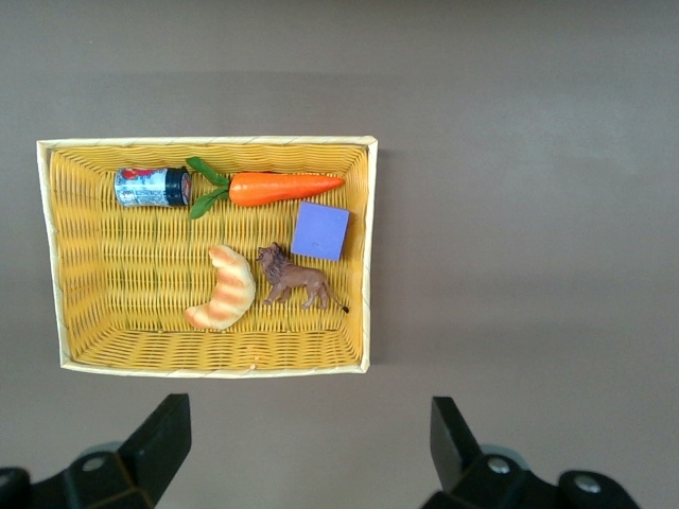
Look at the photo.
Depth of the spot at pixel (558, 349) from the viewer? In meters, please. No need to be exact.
0.59 m.

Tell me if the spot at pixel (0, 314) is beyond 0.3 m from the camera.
Yes.

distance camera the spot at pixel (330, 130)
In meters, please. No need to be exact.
0.54 m.

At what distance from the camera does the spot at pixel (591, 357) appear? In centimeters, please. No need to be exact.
59 cm.

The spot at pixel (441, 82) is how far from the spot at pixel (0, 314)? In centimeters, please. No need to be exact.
68 cm.

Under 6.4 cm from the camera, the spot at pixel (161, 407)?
No.

